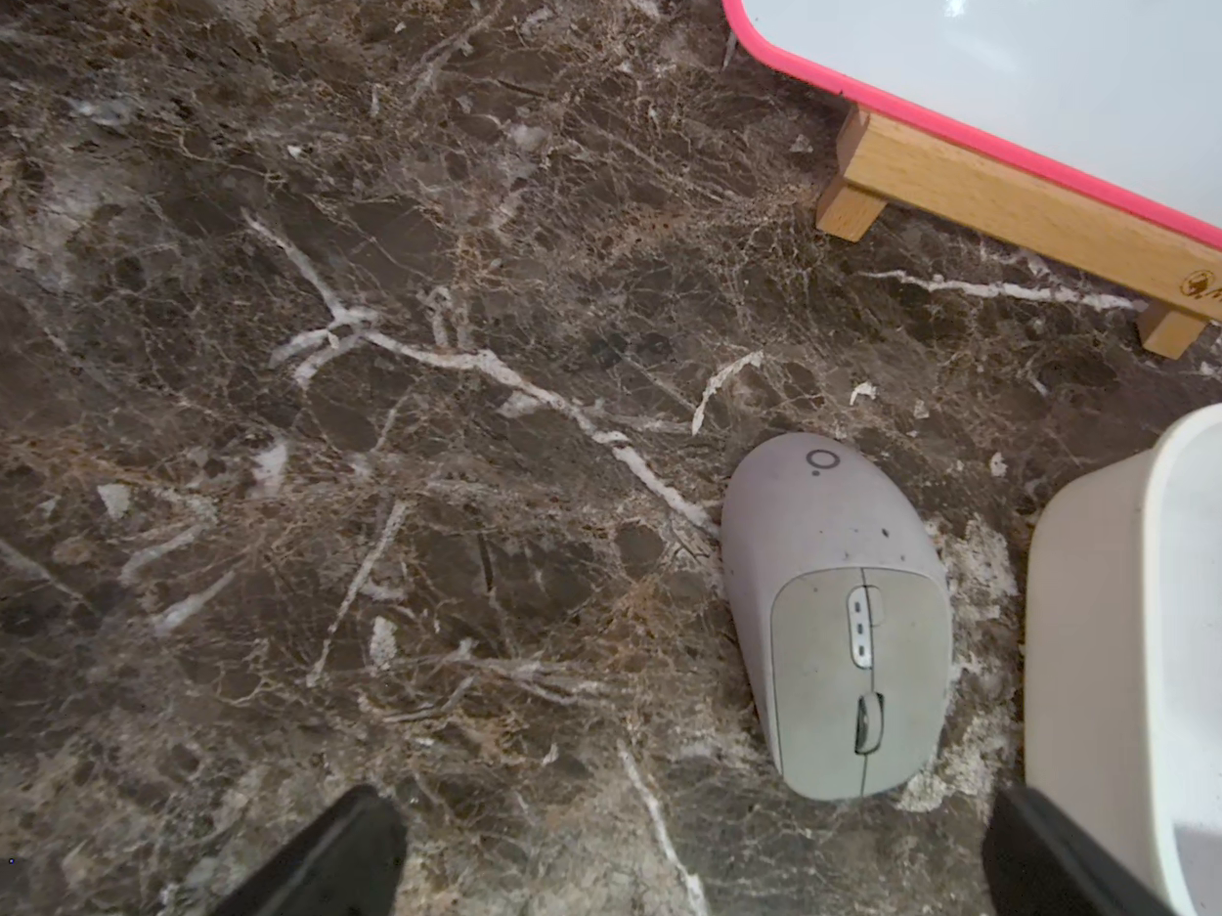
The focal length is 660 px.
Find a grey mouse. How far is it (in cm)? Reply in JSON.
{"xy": [827, 554], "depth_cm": 19.3}
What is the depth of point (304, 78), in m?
0.227
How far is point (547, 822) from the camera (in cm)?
19.1
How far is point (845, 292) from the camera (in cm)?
25.9
